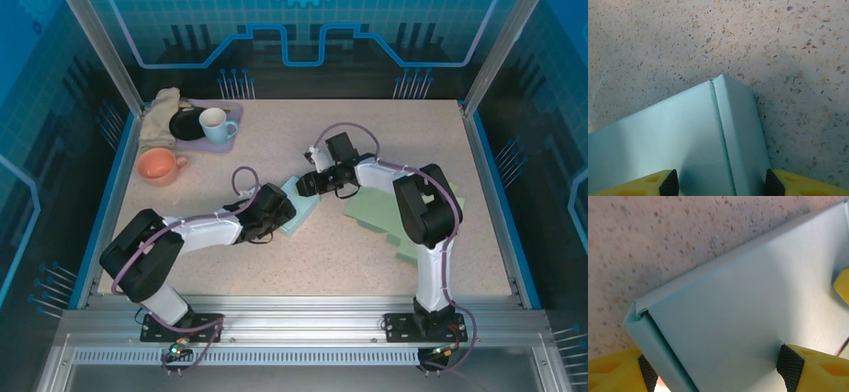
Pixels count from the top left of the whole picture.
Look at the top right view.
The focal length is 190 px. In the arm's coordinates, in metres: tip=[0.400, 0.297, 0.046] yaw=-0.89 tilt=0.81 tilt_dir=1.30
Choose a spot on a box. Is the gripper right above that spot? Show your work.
Box: pixel (683, 136)
Where the gripper would land: (721, 179)
Gap right in the picture ≈ -0.018 m
Gap up in the picture ≈ 0.021 m
Picture right, in the arm's axes = (cos(yaw), sin(yaw)) = (cos(-0.89), sin(-0.89)) = (0.629, -0.777)
Picture up, in the arm's axes = (-sin(yaw), cos(yaw)) = (0.777, 0.629)
Move = gap right × picture right + gap up × picture up = -0.018 × (0.629, -0.777) + 0.021 × (0.777, 0.629) = (0.005, 0.027) m
Goal = tip + move = (0.400, 0.297) + (0.005, 0.027) = (0.405, 0.324) m
Distance to move = √(0.005² + 0.027²) = 0.027 m
Lined up (within 0.02 m)? 0.027 ≥ 0.02, so no
